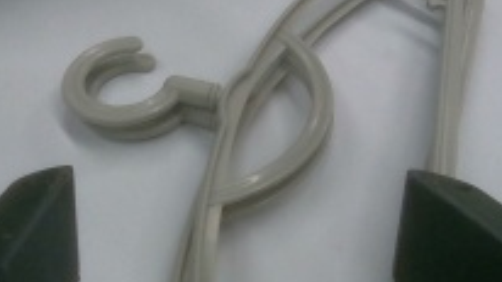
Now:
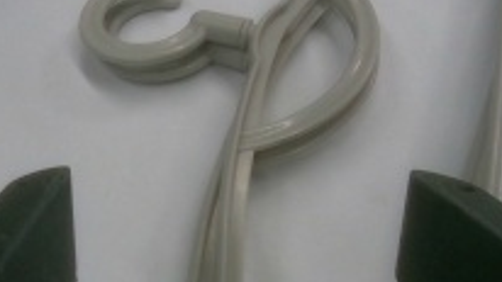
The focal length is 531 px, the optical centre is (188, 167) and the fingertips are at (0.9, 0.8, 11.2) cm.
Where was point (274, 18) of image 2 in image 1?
[239, 81]
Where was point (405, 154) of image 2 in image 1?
[359, 205]
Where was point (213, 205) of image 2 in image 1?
[186, 251]
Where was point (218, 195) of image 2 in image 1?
[191, 242]
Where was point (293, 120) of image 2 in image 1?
[259, 175]
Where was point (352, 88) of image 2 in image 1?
[311, 144]
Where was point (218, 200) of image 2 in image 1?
[191, 246]
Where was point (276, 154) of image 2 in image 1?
[243, 207]
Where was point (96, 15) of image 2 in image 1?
[77, 78]
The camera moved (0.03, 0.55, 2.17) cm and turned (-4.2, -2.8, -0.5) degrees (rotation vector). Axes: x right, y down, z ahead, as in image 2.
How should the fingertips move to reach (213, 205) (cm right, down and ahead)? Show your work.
Same point in image 1: (186, 251)
Lens distortion: small
Without the rotation = (186, 251) rotated by (4.2, 2.8, 0.5) degrees = (211, 212)
Shift in y = 212 - 205 = 7 px, too small to triangulate
Estimated depth: about 19.8 cm
Right of the camera = (x - centre x) * depth / focal length = (213 - 188) * 19.8 / 531 = 0.9 cm
Down from the camera = (y - centre y) * depth / focal length = (205 - 167) * 19.8 / 531 = 1.4 cm
From the fingertips = (right, down, depth) - fingertips = (0.9, 1.4, 19.8) - (0.9, 0.8, 11.2) = (0.0, 0.6, 8.6) cm
If I closed now, would that point be between the fingertips? no
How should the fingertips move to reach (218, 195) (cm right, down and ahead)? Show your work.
Same point in image 1: (191, 242)
Lens distortion: small
Without the rotation = (191, 242) rotated by (4.2, 2.8, 0.5) degrees = (216, 203)
Shift in y = 203 - 195 = 8 px, too small to triangulate
Estimated depth: about 19.8 cm
Right of the camera = (x - centre x) * depth / focal length = (218 - 188) * 19.8 / 531 = 1.1 cm
Down from the camera = (y - centre y) * depth / focal length = (195 - 167) * 19.8 / 531 = 1.0 cm
From the fingertips = (right, down, depth) - fingertips = (1.1, 1.0, 19.8) - (0.9, 0.8, 11.2) = (0.2, 0.2, 8.6) cm
If I closed now, would that point be between the fingertips? no
